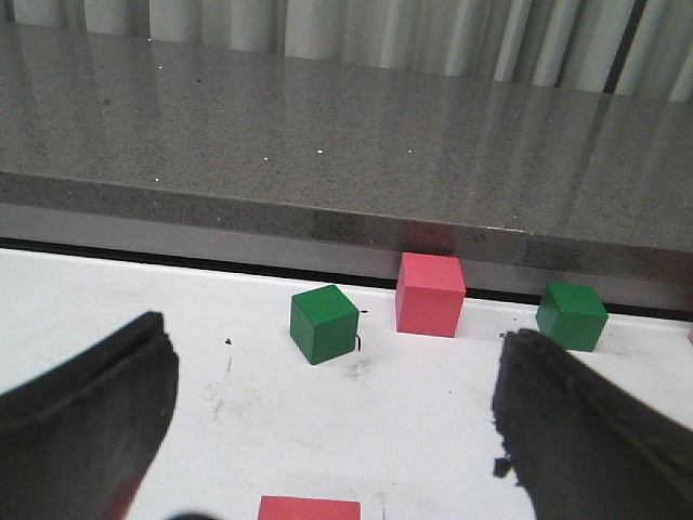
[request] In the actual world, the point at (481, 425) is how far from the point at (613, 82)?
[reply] My estimate is 896 mm.
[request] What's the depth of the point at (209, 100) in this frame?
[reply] 799 mm.
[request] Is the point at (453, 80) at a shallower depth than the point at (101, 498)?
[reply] no
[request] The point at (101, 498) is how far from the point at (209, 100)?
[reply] It comes to 774 mm.
